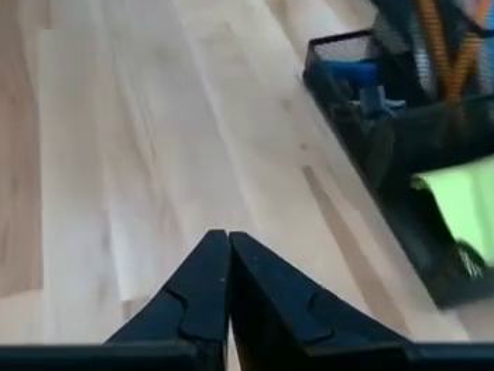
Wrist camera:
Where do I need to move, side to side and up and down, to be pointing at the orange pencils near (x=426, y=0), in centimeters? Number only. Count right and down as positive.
(+14.3, -5.7)
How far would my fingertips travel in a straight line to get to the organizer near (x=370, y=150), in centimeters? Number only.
21.9
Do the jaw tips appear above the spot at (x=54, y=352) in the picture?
yes
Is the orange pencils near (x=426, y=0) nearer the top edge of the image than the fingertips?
yes
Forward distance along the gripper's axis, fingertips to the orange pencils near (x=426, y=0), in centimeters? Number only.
21.7
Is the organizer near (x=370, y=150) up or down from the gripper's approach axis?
down
